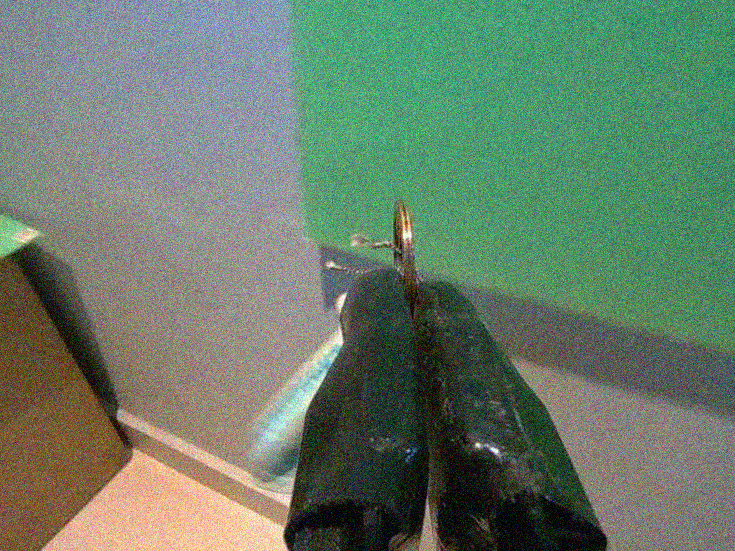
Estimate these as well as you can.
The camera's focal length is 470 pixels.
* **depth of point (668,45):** 20.6 cm.
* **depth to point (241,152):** 36.0 cm.
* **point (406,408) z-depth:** 6.0 cm.
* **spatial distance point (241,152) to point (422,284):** 30.6 cm.
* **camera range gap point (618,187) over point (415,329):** 17.1 cm.
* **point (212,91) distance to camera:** 33.6 cm.
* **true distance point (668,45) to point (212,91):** 28.3 cm.
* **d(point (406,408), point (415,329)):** 2.0 cm.
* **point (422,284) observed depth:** 9.0 cm.
